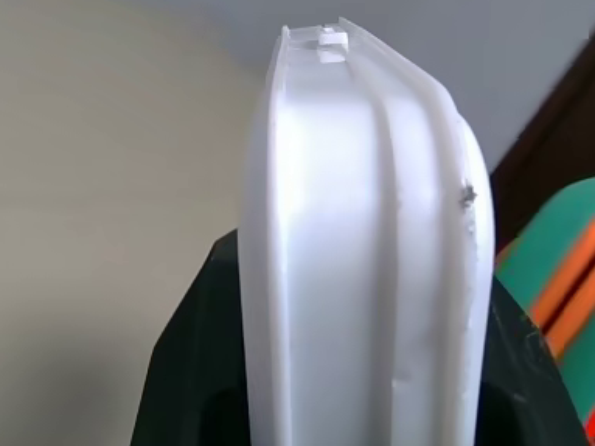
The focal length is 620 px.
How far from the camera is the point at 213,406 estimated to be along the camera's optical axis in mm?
79

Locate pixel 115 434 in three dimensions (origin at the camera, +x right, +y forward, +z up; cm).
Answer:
(-10.0, 33.6, -11.6)

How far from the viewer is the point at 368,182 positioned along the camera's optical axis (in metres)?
0.074

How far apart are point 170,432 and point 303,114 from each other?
0.043 metres

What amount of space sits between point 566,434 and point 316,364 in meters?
0.031

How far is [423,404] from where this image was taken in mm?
76

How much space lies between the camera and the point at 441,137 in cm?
7.6

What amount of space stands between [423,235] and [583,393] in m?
0.242

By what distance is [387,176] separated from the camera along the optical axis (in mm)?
74

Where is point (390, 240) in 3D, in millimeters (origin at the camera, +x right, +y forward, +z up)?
(11, 73, -2)

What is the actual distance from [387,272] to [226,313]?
0.097 ft

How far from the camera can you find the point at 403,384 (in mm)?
76

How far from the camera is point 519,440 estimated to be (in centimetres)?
7.4

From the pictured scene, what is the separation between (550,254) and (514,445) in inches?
9.66

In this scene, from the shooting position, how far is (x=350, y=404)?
0.077 meters

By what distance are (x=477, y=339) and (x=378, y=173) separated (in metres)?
0.024

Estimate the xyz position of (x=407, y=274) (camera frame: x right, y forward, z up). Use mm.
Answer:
(13, 73, -6)

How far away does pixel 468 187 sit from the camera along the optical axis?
0.235ft
